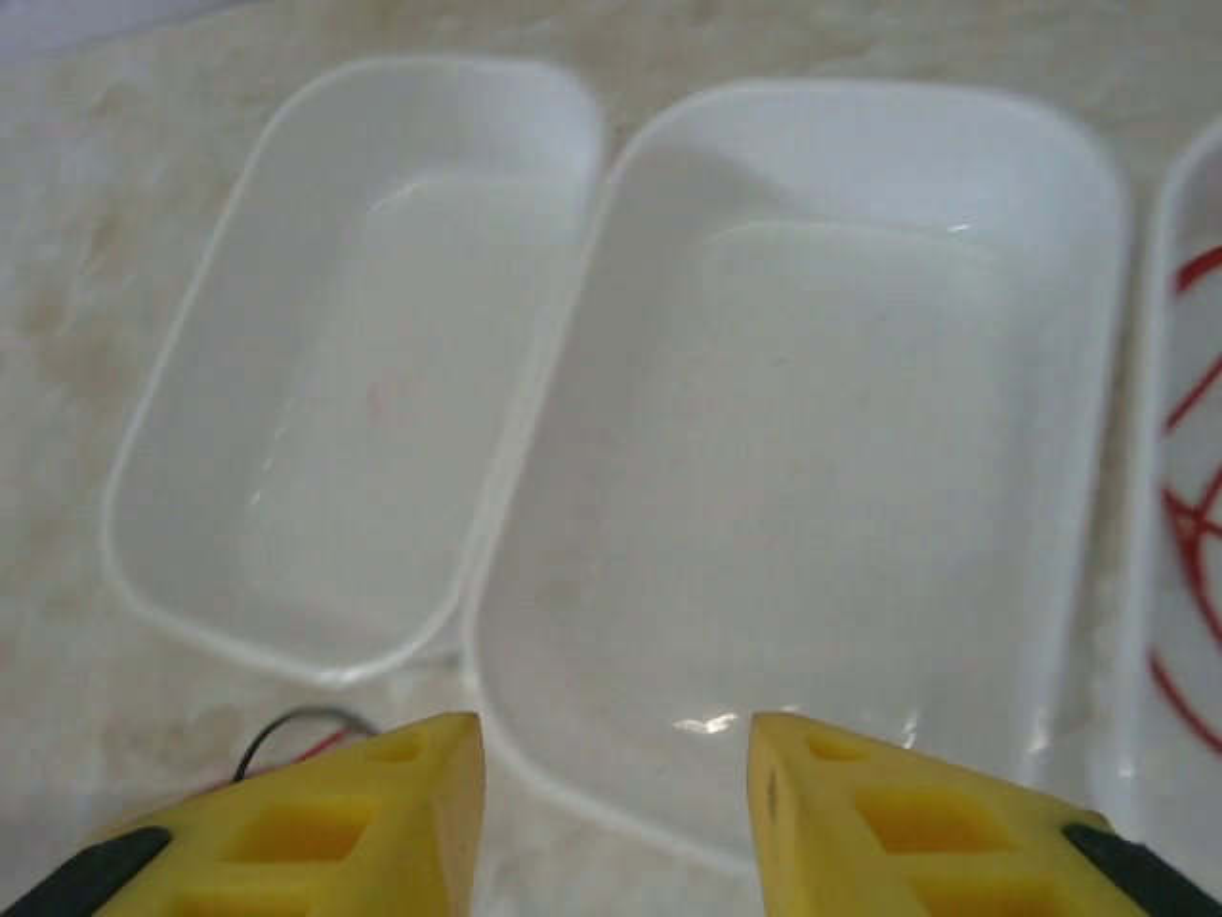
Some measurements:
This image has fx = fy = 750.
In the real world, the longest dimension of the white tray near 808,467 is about 24.4 centimeters.
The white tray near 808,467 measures 16.1 centimeters across.
